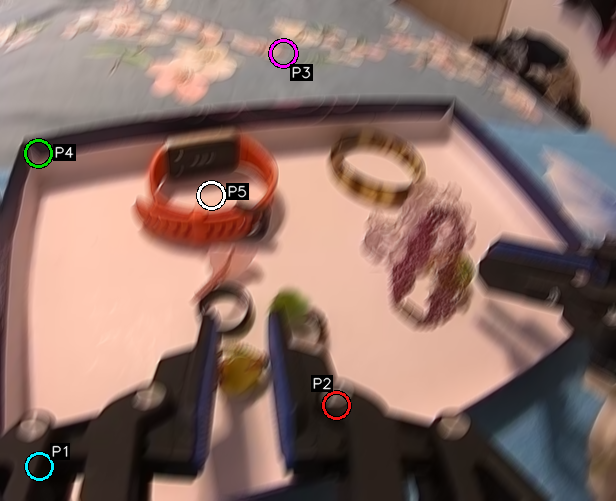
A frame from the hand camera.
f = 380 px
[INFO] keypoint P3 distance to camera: 54.1 centimeters.
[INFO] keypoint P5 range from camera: 19.7 centimeters.
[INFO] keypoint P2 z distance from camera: 7.9 centimeters.
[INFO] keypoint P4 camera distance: 16.6 centimeters.
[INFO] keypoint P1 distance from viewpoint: 5.0 centimeters.
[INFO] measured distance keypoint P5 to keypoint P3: 44.1 centimeters.
